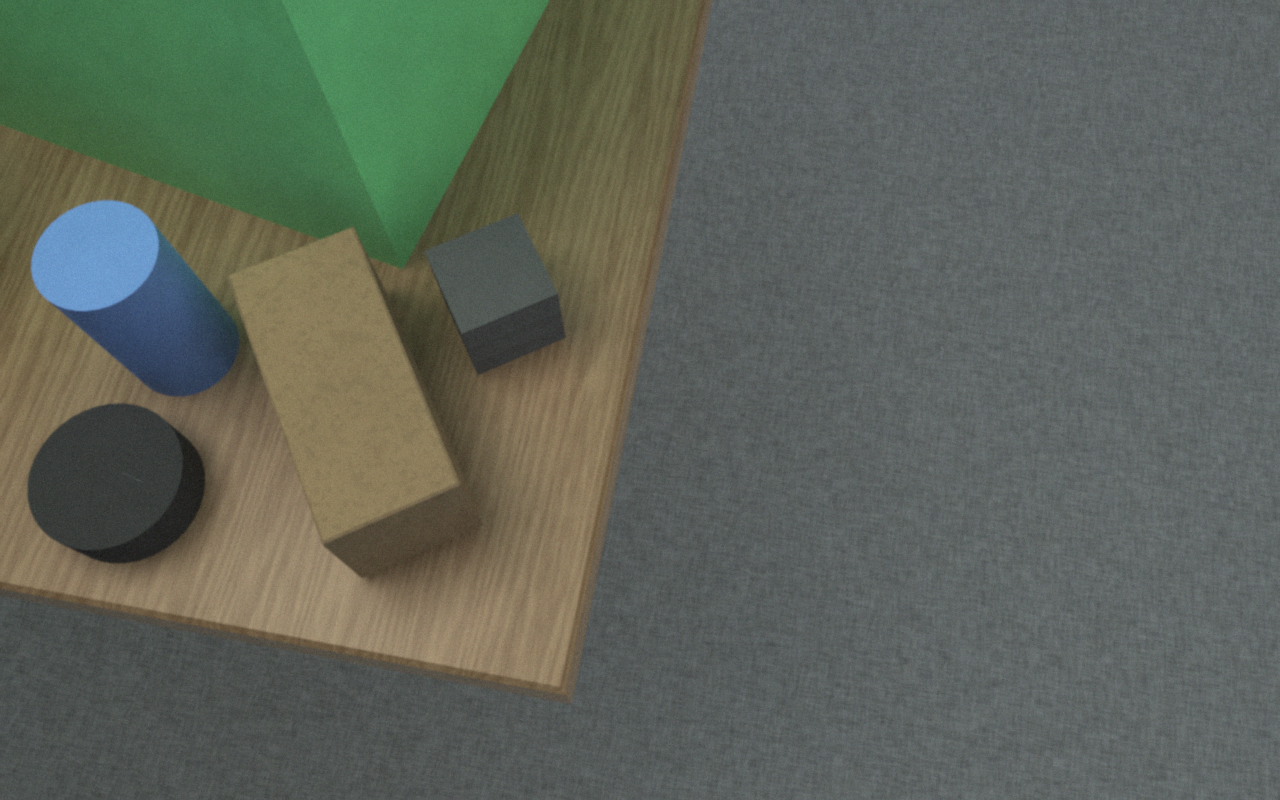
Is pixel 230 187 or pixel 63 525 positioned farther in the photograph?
pixel 230 187

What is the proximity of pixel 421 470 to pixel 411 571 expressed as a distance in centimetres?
5.0

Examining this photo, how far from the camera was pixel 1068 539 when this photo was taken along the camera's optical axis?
100.6 cm

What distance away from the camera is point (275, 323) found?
324mm

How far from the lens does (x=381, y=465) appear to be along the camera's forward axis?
30.7cm

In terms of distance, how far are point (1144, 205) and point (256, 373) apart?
104.5 cm

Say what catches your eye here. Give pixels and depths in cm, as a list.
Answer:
- box (352,405): 31.4 cm
- cylinder (135,297): 30.8 cm

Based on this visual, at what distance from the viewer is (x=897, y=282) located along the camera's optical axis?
43.68 inches

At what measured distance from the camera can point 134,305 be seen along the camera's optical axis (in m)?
0.310

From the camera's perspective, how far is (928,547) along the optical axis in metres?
1.004

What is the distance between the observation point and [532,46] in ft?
1.373

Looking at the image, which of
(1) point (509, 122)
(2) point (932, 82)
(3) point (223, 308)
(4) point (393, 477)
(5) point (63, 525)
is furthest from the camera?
(2) point (932, 82)

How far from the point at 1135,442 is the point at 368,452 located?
3.035 ft

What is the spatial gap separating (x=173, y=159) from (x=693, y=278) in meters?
0.775

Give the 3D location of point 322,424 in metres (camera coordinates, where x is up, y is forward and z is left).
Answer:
(-0.007, 0.312, 0.093)

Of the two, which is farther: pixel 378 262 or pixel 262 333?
pixel 378 262

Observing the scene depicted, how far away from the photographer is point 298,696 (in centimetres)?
96.0

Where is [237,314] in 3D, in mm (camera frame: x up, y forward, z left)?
(30, 376, 143)
